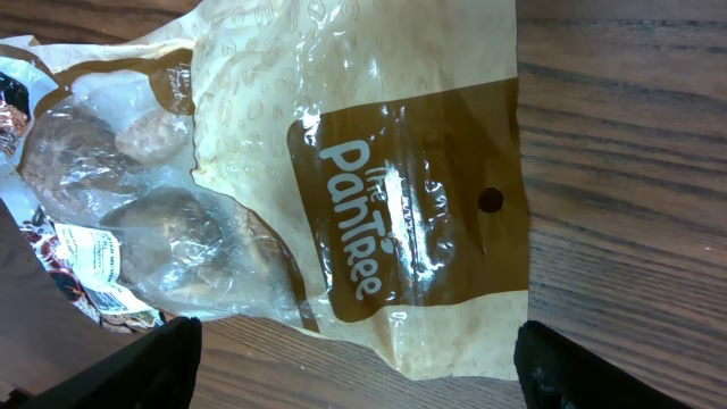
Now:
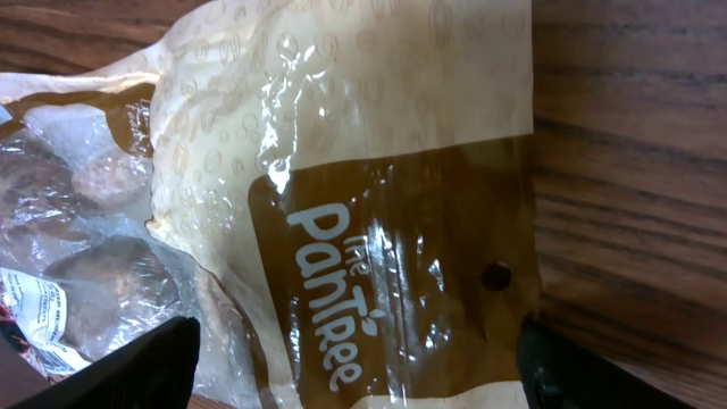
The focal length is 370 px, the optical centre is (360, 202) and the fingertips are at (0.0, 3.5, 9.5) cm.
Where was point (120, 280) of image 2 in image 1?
[166, 225]
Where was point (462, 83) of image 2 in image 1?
[459, 35]
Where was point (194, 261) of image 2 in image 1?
[235, 202]
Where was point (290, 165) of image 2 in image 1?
[321, 109]
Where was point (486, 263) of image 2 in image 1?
[482, 188]
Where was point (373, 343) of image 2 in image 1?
[390, 260]
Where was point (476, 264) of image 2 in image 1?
[474, 189]
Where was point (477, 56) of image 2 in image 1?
[471, 12]
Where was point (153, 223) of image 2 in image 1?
[198, 171]
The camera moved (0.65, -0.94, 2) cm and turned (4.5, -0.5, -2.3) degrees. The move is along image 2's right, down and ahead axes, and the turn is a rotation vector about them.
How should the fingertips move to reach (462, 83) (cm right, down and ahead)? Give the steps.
In image 1: (459, 35)
Lens distortion: small
Corrected for the turn = (459, 35) rotated by (-4.5, 0.5, 2.3) degrees = (465, 72)
Shift in y = 72 − 83 = -11 px
Pixels from centre = 72 − 202 = -130 px
Depth = (focal length × move down − pixels from centre × move ahead) ÷ shift = (370 × (-0.94) − (-130) × 2) ÷ (-11) = (-347.8 − (-260)) ÷ (-11) = -87.8 ÷ (-11) = 8.0 cm
Right of the camera = (x − centre x) × depth ÷ focal length = (462 − 360) × 8.0 ÷ 370 = 2.2 cm
Down from the camera = (y − centre y) × depth ÷ focal length = (83 − 202) × 8.0 ÷ 370 = -2.6 cm
From the fingertips = (right, down, depth) − fingertips = (2.2, -2.6, 8.0) − (0.0, 3.5, 9.5) = (2.2, -6.1, -1.5) cm
If I closed now, would that point be between the fingertips? no
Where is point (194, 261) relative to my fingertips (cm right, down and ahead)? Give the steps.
In image 1: (235, 202)
Lens distortion: small
Corrected for the turn = (235, 202) rotated by (-4.5, 0.5, 2.3) degrees = (238, 226)
Shift in x = 238 − 194 = 44 px
Pixels from centre = 238 − 360 = -122 px
Depth = (focal length × move right − pixels from centre × move ahead) ÷ shift = (370 × 0.65 − (-122) × 2) ÷ 44 = (240.5 − (-244)) ÷ 44 = 484.5 ÷ 44 = 11.0 cm
Right of the camera = (x − centre x) × depth ÷ focal length = (194 − 360) × 11.0 ÷ 370 = -4.9 cm
Down from the camera = (y − centre y) × depth ÷ focal length = (261 − 202) × 11.0 ÷ 370 = 1.8 cm
From the fingertips = (right, down, depth) − fingertips = (-4.9, 1.8, 11.0) − (0.0, 3.5, 9.5) = (-4.9, -1.7, 1.5) cm
If I closed now, would that point be between the fingertips? no
